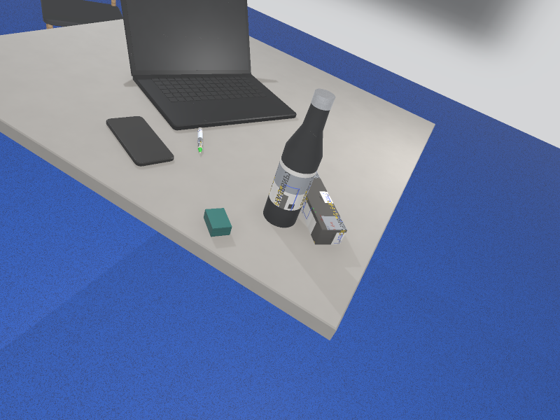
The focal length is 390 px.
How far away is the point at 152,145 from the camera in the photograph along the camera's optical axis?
71.0cm

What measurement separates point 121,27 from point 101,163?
25.76 inches

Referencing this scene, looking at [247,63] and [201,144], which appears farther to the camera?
[247,63]

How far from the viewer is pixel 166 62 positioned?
3.044 feet

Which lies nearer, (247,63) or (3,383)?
(247,63)

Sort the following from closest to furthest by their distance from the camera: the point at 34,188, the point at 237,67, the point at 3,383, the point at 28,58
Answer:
the point at 28,58 < the point at 237,67 < the point at 3,383 < the point at 34,188

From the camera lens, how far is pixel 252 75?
1.078 m

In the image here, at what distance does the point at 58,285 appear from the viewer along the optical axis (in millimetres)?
1457

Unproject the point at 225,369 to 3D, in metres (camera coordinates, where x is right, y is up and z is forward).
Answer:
(-0.198, -0.577, 1.393)

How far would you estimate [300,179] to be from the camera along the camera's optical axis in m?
0.589

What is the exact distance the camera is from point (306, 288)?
1.862 feet

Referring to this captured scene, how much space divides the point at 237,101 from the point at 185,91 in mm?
124

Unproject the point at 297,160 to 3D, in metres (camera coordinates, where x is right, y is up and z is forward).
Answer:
(0.025, 0.073, 0.569)

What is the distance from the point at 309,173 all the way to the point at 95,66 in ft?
2.059

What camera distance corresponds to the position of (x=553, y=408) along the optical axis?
166.5 cm

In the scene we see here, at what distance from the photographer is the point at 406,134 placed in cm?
109.9

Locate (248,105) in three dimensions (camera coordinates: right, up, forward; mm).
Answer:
(-75, 253, 933)

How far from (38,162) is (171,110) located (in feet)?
4.813

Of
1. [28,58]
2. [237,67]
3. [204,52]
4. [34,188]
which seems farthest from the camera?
[34,188]

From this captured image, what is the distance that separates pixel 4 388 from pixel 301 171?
1200mm

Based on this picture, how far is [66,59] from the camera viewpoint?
878 millimetres

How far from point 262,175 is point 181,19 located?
47.4 cm

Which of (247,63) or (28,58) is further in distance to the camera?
(247,63)
